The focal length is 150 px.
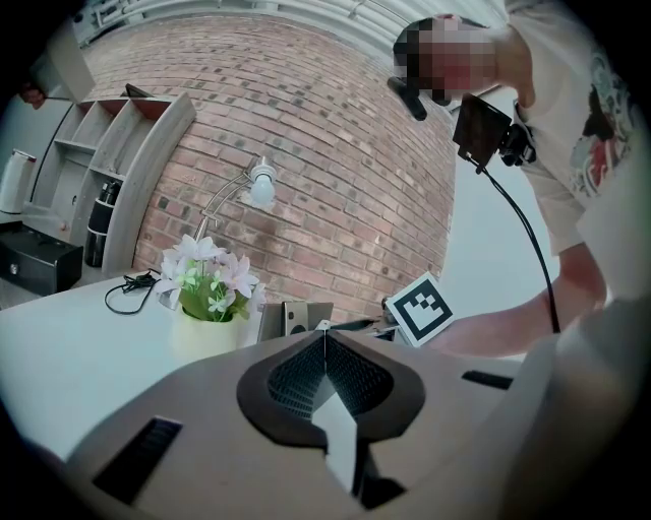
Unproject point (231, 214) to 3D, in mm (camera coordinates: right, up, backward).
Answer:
(-299, 138, -441)

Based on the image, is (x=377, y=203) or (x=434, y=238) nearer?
(x=377, y=203)

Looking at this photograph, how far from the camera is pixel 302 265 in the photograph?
1.733 ft

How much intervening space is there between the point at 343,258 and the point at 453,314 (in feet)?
1.483

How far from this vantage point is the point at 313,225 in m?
0.531

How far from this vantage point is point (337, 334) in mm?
99

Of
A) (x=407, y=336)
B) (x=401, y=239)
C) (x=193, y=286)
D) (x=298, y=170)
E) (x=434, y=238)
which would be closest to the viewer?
(x=407, y=336)

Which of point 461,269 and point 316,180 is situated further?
point 461,269

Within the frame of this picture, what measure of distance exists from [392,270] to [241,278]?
2.029ft

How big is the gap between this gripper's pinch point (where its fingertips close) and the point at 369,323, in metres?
0.140

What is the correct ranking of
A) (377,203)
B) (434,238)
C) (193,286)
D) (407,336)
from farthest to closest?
(434,238) → (377,203) → (193,286) → (407,336)

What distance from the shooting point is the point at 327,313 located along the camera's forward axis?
27.4 centimetres

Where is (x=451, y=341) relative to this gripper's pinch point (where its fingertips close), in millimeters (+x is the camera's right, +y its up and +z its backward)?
(133, -41, -20)

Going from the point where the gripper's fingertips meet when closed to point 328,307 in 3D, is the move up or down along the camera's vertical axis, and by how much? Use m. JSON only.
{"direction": "down", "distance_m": 0.039}

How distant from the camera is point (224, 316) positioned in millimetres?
233

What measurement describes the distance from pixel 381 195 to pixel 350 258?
313mm

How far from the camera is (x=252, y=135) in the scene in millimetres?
434

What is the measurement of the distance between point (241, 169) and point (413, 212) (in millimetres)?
764

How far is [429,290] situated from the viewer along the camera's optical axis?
0.151 metres

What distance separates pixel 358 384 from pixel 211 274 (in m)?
0.215

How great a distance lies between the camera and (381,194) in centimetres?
61.6

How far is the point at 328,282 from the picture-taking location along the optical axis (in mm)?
564

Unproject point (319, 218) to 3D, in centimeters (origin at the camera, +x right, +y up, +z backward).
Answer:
(-1.7, 13.9, -53.7)

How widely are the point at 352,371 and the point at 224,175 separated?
595 millimetres

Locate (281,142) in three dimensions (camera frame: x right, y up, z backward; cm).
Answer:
(-15.6, 41.6, -46.8)

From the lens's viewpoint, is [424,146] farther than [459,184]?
No

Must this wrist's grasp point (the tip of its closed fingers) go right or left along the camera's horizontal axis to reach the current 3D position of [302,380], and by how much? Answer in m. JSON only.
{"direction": "left", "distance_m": 0.020}
